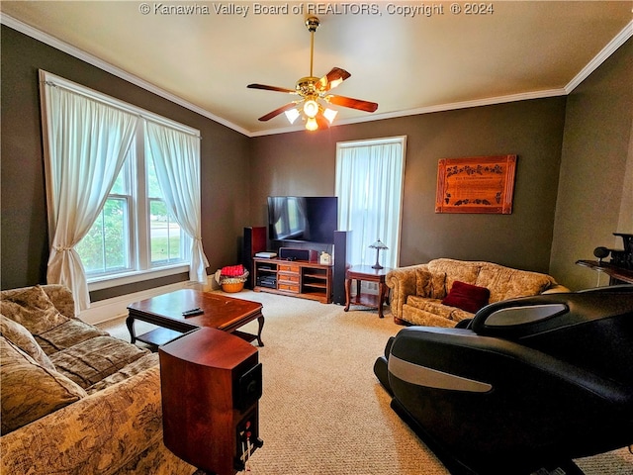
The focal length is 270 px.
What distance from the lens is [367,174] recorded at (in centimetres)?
416

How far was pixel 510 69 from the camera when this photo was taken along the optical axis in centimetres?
272

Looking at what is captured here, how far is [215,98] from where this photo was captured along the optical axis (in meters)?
3.63

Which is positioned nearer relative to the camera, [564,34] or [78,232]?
[564,34]

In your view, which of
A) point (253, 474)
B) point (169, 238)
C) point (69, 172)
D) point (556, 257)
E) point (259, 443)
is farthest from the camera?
point (169, 238)

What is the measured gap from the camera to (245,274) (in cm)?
452

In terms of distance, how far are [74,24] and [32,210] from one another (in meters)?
1.69

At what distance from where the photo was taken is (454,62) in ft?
8.61

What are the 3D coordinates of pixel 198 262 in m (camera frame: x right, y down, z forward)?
(-1.82, 0.39, 4.09)

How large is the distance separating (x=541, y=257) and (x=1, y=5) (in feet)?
19.0

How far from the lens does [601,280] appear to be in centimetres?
231

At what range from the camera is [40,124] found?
2.47m

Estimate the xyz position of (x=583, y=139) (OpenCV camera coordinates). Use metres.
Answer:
(2.76, -1.02, 2.75)

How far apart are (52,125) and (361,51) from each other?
3.00 metres

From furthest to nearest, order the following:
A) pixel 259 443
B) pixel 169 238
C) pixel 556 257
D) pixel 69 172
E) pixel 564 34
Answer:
pixel 169 238 > pixel 556 257 > pixel 69 172 > pixel 564 34 > pixel 259 443

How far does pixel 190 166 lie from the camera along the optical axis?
12.8 ft

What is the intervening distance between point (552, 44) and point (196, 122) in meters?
4.23

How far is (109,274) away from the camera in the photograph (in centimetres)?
312

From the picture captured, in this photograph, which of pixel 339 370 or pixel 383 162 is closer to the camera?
pixel 339 370

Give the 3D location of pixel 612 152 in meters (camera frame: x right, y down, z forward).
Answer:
(2.58, -0.74, 2.31)

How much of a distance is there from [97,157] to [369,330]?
11.6 feet

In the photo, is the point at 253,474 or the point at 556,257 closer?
the point at 253,474

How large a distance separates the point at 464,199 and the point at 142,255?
4.32 meters
